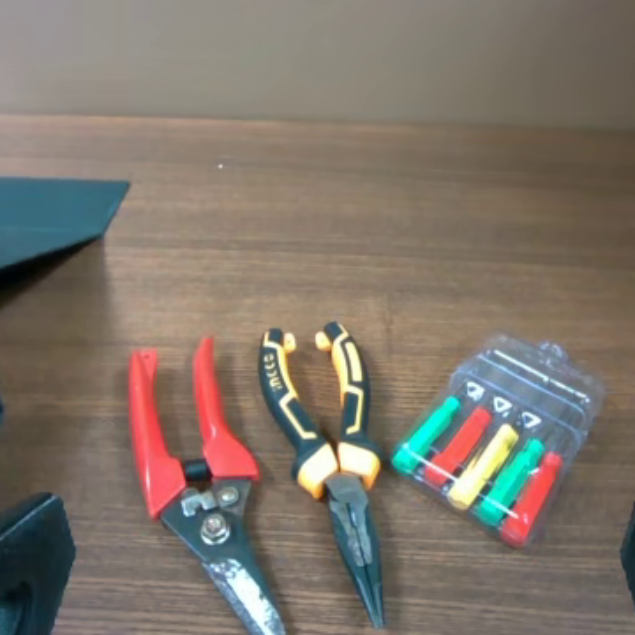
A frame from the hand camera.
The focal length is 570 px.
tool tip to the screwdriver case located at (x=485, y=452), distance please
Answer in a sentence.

The gap between the jaw tips and the screwdriver case located at (x=485, y=452) is about 19.7 cm.

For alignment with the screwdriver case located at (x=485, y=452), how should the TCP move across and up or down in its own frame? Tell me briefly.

The gripper should go 6.5 cm right and 10.4 cm down.

